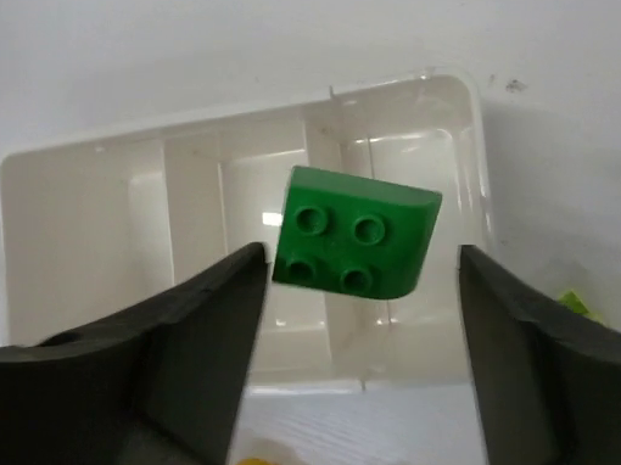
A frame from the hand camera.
**Direction check: does moving the white tray seen at (116, 214) to the dark green lego seen at (353, 233) mean going left or right in the image?**
right

**Is the width of the dark green lego seen at (353, 233) too great for fingers that open to 2cm? (yes/no)**
yes

**to bring the white tray seen at (116, 214) to the dark green lego seen at (353, 233), closer to camera or farther from camera?**
closer

